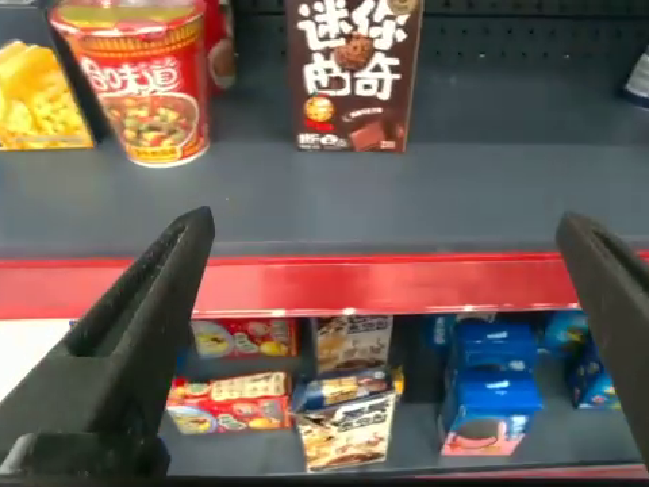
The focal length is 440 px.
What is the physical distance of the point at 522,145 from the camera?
0.350 meters

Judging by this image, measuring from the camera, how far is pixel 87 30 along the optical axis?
27.2 cm

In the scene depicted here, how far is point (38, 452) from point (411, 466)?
0.573 meters

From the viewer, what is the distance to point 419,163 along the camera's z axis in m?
0.334

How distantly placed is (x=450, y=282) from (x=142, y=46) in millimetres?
239

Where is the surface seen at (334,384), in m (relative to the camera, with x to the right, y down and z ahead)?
(0.011, 0.151, 0.470)

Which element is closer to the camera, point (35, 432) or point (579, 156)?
point (35, 432)

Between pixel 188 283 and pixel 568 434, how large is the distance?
2.189ft

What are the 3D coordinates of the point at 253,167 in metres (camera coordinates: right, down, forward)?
(-0.053, -0.058, 0.338)

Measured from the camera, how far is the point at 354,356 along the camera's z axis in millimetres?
580

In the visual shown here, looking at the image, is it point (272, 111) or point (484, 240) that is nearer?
point (484, 240)

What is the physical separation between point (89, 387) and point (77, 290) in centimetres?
22.2

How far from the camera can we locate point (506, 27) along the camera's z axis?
46.2 centimetres

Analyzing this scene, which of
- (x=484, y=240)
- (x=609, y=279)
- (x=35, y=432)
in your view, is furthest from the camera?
(x=484, y=240)

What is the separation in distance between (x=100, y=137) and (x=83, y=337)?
32.9 cm

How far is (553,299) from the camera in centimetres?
27.8

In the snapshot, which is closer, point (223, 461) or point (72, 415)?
point (72, 415)

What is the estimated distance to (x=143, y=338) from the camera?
0.280 ft

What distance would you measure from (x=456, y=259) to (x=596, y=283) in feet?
0.551

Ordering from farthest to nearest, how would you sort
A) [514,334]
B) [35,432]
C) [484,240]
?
[514,334] > [484,240] > [35,432]

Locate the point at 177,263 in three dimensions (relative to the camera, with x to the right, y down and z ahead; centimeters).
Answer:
(-3.3, 0.4, 10.3)

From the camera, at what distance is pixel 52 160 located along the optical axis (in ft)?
1.140

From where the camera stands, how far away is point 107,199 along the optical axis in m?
0.311
